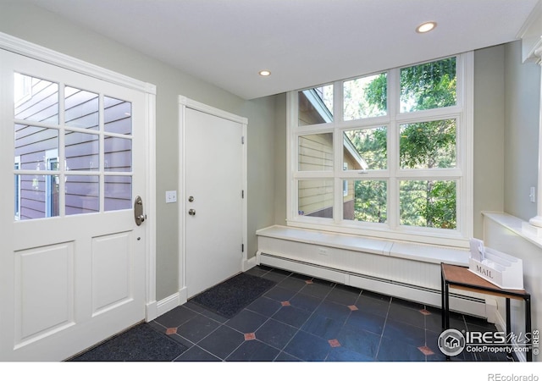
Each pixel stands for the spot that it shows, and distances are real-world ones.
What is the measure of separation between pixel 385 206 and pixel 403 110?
3.85 ft

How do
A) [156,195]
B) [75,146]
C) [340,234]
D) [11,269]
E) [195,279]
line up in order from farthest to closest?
[340,234], [195,279], [156,195], [75,146], [11,269]

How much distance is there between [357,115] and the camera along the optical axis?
3.21m

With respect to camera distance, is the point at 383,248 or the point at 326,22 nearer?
the point at 326,22

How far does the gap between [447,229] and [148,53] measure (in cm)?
350

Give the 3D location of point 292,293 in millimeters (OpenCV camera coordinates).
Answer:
(241, 1148, 2701)

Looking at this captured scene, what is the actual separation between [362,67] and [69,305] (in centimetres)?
313

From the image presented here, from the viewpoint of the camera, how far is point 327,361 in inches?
65.7

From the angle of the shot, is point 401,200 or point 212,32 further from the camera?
point 401,200

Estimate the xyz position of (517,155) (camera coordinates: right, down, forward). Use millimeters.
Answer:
(2108, -301, 2074)

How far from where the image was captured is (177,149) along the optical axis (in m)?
2.40

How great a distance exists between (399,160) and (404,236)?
91cm

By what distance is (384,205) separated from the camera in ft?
10.1

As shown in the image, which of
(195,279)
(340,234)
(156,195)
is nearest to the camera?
(156,195)

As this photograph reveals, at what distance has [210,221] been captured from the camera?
2807 millimetres

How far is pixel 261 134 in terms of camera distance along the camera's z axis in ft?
11.7

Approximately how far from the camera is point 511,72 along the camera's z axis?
220cm

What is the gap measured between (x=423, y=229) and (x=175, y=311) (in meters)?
2.82

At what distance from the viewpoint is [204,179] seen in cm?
271

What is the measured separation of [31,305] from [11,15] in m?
1.79

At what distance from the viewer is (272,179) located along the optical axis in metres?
3.83

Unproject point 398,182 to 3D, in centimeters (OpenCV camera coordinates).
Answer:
(155, -10, 294)

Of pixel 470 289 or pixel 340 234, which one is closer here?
pixel 470 289
